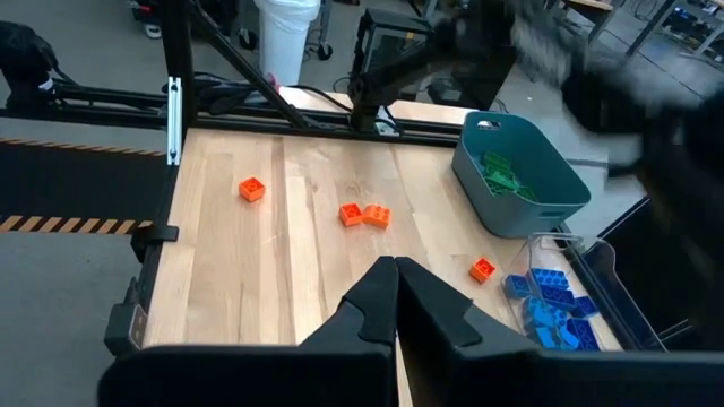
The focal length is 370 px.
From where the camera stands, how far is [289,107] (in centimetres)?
74.6

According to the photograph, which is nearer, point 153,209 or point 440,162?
point 153,209

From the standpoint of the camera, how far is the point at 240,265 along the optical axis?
54.0cm

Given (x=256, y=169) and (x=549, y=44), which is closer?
(x=549, y=44)

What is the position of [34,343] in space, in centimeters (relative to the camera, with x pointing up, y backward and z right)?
(-42.9, -113.5, -102.7)

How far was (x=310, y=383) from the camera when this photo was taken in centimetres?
3.5

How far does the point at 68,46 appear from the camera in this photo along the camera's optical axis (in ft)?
6.93

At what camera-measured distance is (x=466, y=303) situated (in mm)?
75

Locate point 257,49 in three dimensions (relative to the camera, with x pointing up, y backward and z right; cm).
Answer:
(110.5, -257.9, -75.0)

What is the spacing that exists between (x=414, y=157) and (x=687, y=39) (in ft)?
17.94

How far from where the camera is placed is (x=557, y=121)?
296.2 cm

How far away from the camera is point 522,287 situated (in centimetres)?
61.5

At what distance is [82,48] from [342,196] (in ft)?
7.76

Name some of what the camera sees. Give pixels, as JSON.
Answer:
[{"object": "clear bin", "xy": [608, 296]}]

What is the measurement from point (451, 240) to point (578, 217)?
189.3 cm

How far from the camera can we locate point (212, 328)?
0.47 m

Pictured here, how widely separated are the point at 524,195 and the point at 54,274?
1545 mm

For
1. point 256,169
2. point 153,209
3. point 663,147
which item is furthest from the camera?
point 256,169
